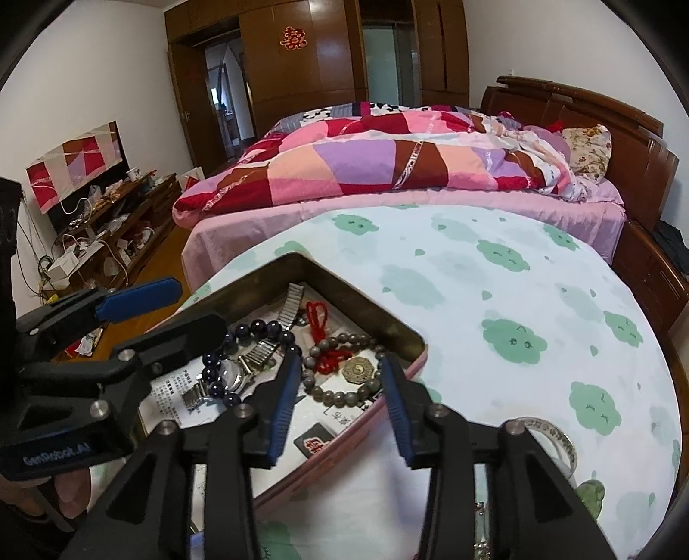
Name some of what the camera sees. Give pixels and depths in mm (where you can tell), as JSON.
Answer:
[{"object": "red cord", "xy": [321, 328]}, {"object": "bangle", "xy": [553, 437]}, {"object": "tablecloth", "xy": [495, 276], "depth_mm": 242}]

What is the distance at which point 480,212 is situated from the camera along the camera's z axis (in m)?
0.331

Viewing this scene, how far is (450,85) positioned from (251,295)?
3.469 m

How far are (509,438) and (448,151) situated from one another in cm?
93.5

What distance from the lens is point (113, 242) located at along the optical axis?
3.880 ft

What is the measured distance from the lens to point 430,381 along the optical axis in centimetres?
17.9

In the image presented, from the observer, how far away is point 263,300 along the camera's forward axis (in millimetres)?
238

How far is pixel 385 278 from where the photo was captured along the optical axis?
0.261 metres

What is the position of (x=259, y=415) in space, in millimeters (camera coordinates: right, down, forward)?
(-24, 38, 74)

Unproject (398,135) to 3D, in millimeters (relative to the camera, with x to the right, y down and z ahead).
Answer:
(230, -587, 835)

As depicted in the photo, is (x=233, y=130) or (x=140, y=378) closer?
(x=140, y=378)

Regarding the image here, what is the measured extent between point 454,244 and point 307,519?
30.1cm

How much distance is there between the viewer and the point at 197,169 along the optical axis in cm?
251.0

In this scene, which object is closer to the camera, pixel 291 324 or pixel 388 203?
pixel 291 324

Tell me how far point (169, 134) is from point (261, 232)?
2635 mm

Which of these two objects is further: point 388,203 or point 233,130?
point 233,130

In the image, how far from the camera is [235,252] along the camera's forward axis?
777 mm

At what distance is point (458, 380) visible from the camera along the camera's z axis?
0.175 m
